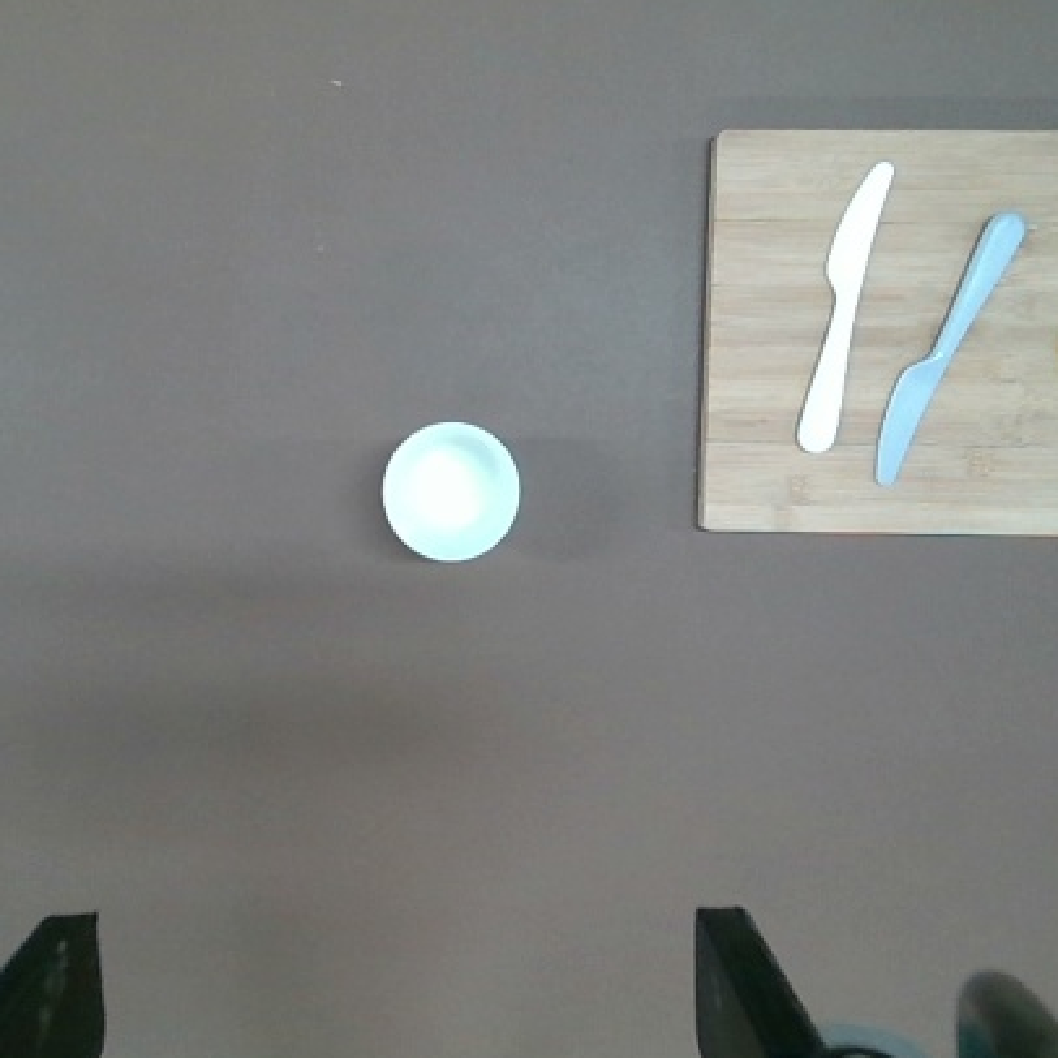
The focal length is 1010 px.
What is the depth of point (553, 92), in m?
0.61
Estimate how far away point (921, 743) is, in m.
0.66
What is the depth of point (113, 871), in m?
0.69
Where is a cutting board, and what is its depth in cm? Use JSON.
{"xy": [1017, 452], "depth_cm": 61.9}
